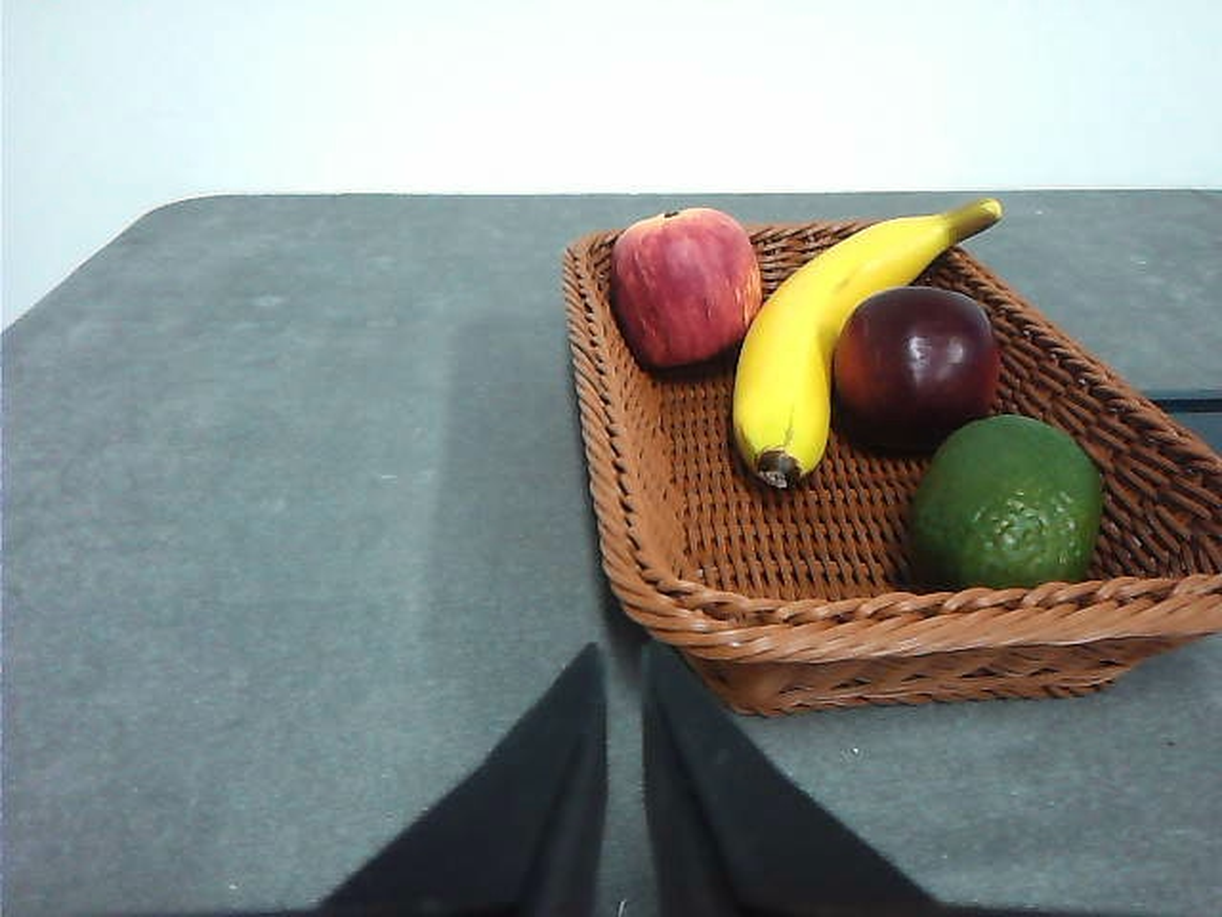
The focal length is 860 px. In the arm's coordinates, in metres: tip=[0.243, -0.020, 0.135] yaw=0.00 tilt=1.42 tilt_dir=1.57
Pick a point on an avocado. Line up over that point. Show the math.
Avocado: at (1007, 501)
Where the gripper would land: below the image
Gap right in the image ≈ 0.115 m
Gap up in the image ≈ 0.129 m
Image right, in the arm's axes = (cos(yaw), sin(yaw)) = (cos(0.00), sin(0.00)) = (1.000, 0.000)
Image up, in the arm's axes = (-sin(yaw), cos(yaw)) = (0.000, 1.000)
Move = gap right × image right + gap up × image up = 0.115 × (1.000, 0.000) + 0.129 × (0.000, 1.000) = (0.115, 0.129) m
New position = tip + move = (0.243, -0.020) + (0.115, 0.129) = (0.358, 0.109) m
Distance to move = √(0.115² + 0.129²) = 0.173 m
Lined up before moving (within 0.02 m)? 0.173 ≥ 0.02, so no
